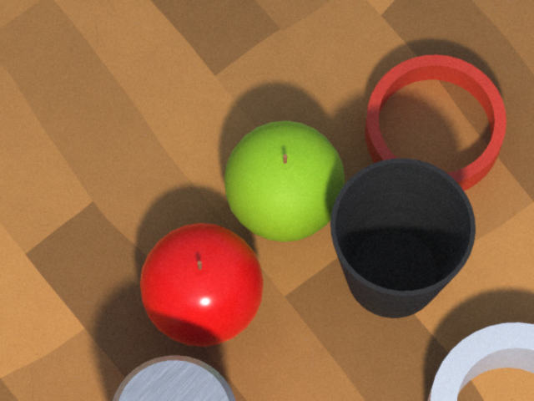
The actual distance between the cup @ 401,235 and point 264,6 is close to 0.6 feet.
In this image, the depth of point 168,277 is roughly 3.8 feet.
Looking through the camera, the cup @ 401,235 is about 4.1 feet away.
